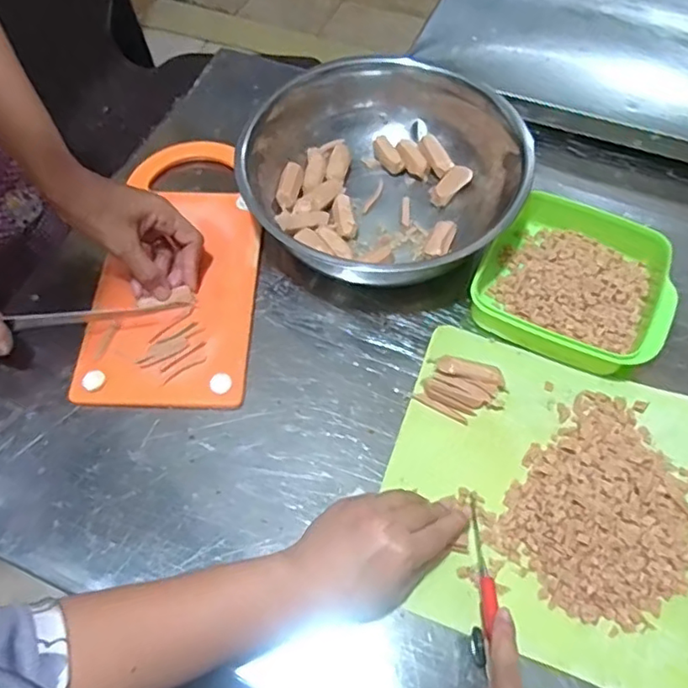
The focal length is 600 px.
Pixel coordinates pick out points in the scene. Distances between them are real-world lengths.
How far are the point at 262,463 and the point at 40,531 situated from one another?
17.0 cm

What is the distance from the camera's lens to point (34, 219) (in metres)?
0.599

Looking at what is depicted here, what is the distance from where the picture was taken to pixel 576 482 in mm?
445

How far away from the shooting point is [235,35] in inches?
76.56

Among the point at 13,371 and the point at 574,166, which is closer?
the point at 13,371

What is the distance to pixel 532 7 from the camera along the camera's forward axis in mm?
697

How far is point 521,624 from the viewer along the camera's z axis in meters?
0.415

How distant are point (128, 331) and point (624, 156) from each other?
1.722 feet

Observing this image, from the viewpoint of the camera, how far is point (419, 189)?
61.8cm

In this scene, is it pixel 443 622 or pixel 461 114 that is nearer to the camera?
pixel 443 622

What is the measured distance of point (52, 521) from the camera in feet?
1.484

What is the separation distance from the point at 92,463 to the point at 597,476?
387 millimetres

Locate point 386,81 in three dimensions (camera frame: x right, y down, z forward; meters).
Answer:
(0.042, -0.257, 0.588)

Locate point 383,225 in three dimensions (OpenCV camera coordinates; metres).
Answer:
(0.039, -0.117, 0.597)

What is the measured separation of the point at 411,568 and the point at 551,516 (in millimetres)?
125

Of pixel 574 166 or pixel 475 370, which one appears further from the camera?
pixel 574 166

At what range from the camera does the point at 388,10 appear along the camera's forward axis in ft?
6.091

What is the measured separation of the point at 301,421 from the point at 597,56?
513mm

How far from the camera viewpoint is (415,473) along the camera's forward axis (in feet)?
1.562

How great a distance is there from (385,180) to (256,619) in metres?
0.435

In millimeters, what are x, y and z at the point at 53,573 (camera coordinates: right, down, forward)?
(-211, 166, 436)

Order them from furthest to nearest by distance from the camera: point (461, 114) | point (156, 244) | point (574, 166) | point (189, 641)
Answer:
point (574, 166)
point (461, 114)
point (156, 244)
point (189, 641)

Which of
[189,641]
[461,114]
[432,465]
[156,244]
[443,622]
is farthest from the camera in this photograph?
[461,114]
